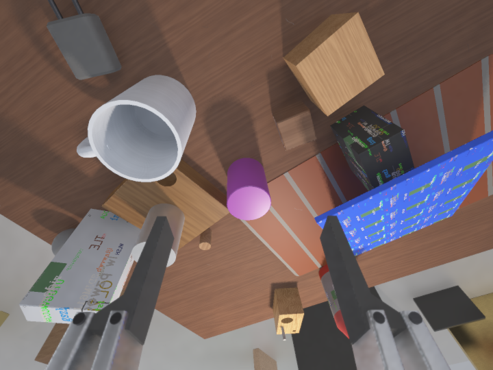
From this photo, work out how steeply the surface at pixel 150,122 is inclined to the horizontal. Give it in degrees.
0
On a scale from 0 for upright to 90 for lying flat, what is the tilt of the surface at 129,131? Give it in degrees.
0
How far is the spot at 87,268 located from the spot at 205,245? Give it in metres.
0.148
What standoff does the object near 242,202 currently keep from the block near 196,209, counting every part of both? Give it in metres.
0.020
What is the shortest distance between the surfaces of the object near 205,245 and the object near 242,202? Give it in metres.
0.093
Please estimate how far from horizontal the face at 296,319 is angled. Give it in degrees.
2
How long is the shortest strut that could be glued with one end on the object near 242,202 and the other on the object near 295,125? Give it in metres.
0.042
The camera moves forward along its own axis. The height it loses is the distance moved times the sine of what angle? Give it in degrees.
55
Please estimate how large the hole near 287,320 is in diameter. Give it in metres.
0.024
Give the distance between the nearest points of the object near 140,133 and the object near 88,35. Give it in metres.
0.019
